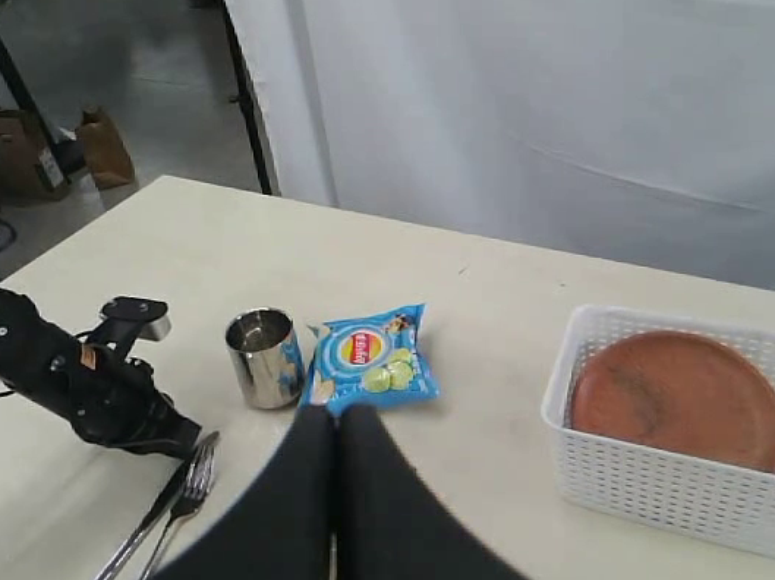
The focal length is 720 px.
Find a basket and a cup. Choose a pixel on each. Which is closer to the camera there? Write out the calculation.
Basket: at (670, 466), depth ≈ 48.6 cm
Cup: at (267, 359), depth ≈ 66.7 cm
Comparison: 48.6 < 66.7
Answer: basket
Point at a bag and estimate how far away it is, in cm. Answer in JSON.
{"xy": [375, 356], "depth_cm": 68.0}
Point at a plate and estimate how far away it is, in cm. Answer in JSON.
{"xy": [677, 397], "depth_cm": 56.6}
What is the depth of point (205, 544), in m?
0.08
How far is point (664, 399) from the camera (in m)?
0.57
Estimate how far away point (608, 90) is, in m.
1.05
